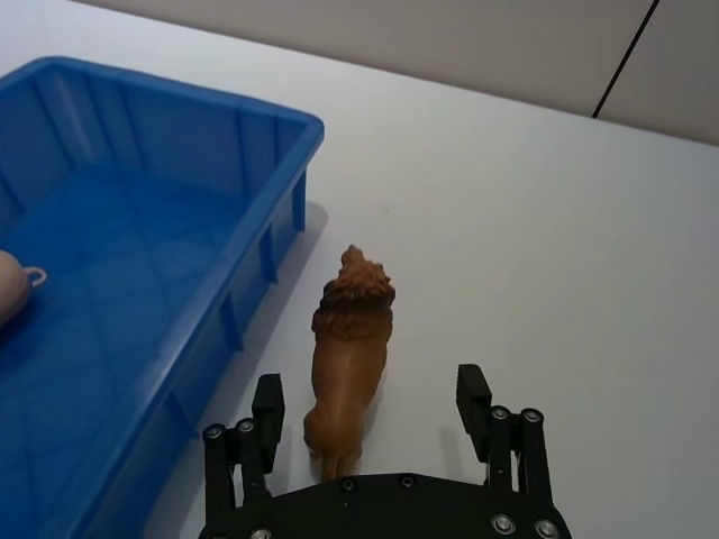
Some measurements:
(1) How far is the spot at pixel x=358, y=80 away from the brown doll near x=348, y=336?
Solution: I get 33.7 cm.
(2) Determine whether the spot at pixel x=457, y=206 or the brown doll near x=348, y=336 is closer to the camera.
Solution: The brown doll near x=348, y=336 is nearer the lens.
(3) Would you say the spot at pixel x=358, y=80 lies more than 20 cm from where the camera is? (yes/no)
Solution: yes
(4) Find the depth of the spot at pixel x=100, y=471.
Solution: Roughly 12.1 cm from the viewpoint.
(5) distance the spot at pixel x=534, y=140 and the spot at pixel x=171, y=304
Solution: 33.5 cm
